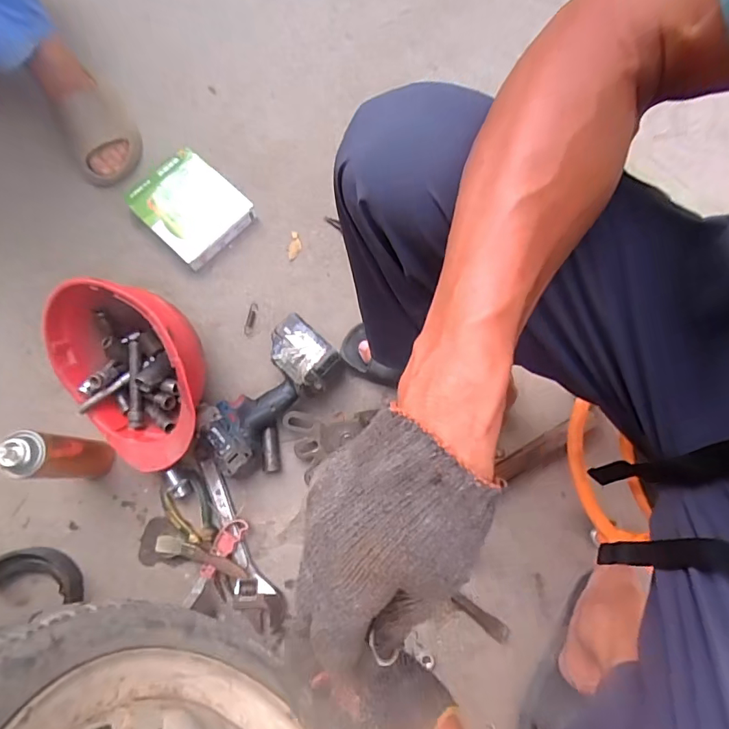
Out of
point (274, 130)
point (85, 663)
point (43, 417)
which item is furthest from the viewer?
point (274, 130)

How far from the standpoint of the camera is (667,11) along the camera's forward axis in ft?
0.816

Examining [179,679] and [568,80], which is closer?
[568,80]

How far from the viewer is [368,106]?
33.4cm

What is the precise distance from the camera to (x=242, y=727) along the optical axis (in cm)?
47.8

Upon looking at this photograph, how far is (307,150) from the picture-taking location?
892mm

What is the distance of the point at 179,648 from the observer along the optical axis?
458 millimetres

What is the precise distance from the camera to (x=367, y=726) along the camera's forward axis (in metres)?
0.300

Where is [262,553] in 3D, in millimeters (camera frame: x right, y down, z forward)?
(-152, 282, 711)

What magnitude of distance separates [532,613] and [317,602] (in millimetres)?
589

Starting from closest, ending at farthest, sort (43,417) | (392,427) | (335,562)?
(335,562)
(392,427)
(43,417)

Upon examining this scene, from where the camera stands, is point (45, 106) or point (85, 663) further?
point (45, 106)

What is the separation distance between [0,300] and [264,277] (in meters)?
0.454

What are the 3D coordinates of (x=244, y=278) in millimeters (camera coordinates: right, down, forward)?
(-202, -145, 806)

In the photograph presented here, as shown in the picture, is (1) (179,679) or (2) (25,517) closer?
(1) (179,679)

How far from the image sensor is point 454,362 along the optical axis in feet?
0.810

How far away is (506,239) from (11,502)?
84.4cm

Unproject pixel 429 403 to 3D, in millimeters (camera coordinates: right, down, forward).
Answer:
(34, 20, 249)

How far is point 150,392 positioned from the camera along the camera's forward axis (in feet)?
2.332

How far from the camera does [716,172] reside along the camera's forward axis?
0.915 meters

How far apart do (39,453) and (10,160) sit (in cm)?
54.6

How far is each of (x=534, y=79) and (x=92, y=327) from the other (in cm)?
69.0

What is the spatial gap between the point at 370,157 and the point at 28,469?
550 millimetres
